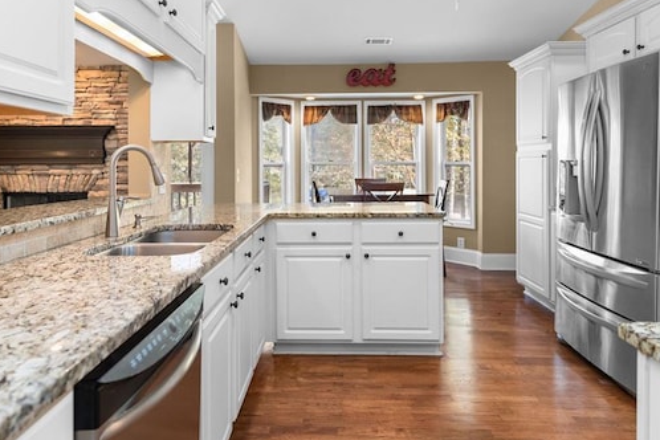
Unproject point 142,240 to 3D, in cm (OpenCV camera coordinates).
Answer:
(-83, 9, 234)

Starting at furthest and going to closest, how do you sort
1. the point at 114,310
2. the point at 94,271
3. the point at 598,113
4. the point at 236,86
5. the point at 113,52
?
1. the point at 236,86
2. the point at 598,113
3. the point at 113,52
4. the point at 94,271
5. the point at 114,310

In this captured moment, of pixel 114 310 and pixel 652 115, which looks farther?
pixel 652 115

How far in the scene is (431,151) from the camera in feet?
23.5

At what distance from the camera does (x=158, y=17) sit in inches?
79.6

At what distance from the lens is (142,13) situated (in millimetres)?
1844

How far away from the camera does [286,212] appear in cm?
334

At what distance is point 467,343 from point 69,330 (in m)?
3.15

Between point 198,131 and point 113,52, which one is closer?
point 113,52

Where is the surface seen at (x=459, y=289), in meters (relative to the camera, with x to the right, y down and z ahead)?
(1.29, 0.69, 5.40)

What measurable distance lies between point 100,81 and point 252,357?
1837 millimetres

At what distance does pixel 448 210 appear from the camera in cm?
711

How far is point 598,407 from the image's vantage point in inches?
106

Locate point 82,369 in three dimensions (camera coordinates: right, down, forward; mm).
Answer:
(-361, 217, 773)

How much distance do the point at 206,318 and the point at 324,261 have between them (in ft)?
5.46

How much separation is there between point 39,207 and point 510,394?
96.3 inches

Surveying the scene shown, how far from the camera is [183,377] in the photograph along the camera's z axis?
1300mm

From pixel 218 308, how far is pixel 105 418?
40.2 inches

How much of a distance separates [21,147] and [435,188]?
4937 mm

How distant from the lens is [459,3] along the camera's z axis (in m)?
5.03

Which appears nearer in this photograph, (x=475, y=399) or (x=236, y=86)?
(x=475, y=399)

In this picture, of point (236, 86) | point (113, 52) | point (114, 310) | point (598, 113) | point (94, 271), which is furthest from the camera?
point (236, 86)

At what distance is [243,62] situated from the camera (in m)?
5.90
